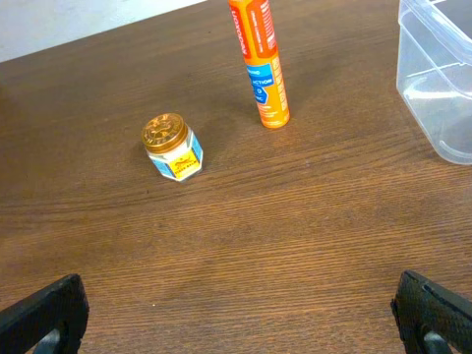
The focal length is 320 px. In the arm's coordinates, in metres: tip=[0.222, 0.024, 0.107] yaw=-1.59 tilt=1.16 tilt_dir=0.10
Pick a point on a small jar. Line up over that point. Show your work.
Small jar: pixel (169, 139)
Going straight down, the gripper lands: below the image
Gap right in the image ≈ -0.082 m
Gap up in the image ≈ 0.155 m
Image right, in the arm's axes = (cos(yaw), sin(yaw)) = (cos(-1.59), sin(-1.59)) = (-0.019, -1.000)
Image up, in the arm's axes = (-sin(yaw), cos(yaw)) = (1.000, -0.019)
Move = gap right × image right + gap up × image up = -0.082 × (-0.019, -1.000) + 0.155 × (1.000, -0.019) = (0.157, 0.079) m
Goal = tip + move = (0.222, 0.024) + (0.157, 0.079) = (0.379, 0.103) m
Length of the move = √(0.157² + 0.079²) = 0.176 m
Lined up already (within 0.02 m)? 0.176 ≥ 0.02, so no
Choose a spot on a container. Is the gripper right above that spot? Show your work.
Container: pixel (276, 108)
Going straight down, the gripper lands: below the image
Gap right in the image ≈ 0.004 m
Gap up in the image ≈ 0.199 m
Image right, in the arm's axes = (cos(yaw), sin(yaw)) = (cos(-1.59), sin(-1.59)) = (-0.019, -1.000)
Image up, in the arm's axes = (-sin(yaw), cos(yaw)) = (1.000, -0.019)
Move = gap right × image right + gap up × image up = 0.004 × (-0.019, -1.000) + 0.199 × (1.000, -0.019) = (0.199, -0.008) m
Goal = tip + move = (0.222, 0.024) + (0.199, -0.008) = (0.421, 0.016) m
Length of the move = √(0.199² + (-0.008)²) = 0.199 m
Lined up (within 0.02 m)? 0.199 ≥ 0.02, so no
